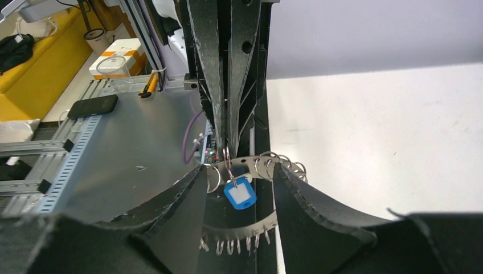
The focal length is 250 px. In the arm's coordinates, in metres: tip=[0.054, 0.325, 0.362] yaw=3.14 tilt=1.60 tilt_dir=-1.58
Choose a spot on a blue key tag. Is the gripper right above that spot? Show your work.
Blue key tag: at (240, 194)
Where the gripper would land: (247, 204)
Error right in the picture ≈ -0.004 m
Error up in the picture ≈ 0.006 m
Picture right, in the arm's axes = (cos(yaw), sin(yaw)) = (cos(3.14), sin(3.14)) = (-1.000, 0.002)
Picture up, in the arm's axes = (-sin(yaw), cos(yaw)) = (-0.002, -1.000)
Move = error right × picture right + error up × picture up = -0.004 × (-1.000, 0.002) + 0.006 × (-0.002, -1.000) = (0.004, -0.006) m
Target = tip + move = (0.054, 0.325) + (0.004, -0.006) = (0.058, 0.319) m
Distance to move = √(0.004² + (-0.006)²) = 0.007 m
Lined up (within 0.02 m)? 0.007 < 0.02, so yes
